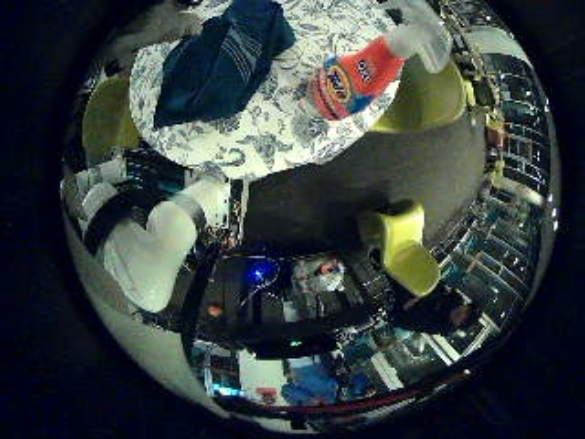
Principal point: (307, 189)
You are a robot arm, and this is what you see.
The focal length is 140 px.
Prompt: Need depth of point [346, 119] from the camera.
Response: 31.6 cm

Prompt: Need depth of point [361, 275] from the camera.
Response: 165.6 cm

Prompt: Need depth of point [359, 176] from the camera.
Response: 127.3 cm

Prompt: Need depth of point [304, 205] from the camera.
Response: 120.8 cm

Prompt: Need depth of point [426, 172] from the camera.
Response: 153.7 cm

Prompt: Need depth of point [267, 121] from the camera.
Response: 27.7 cm

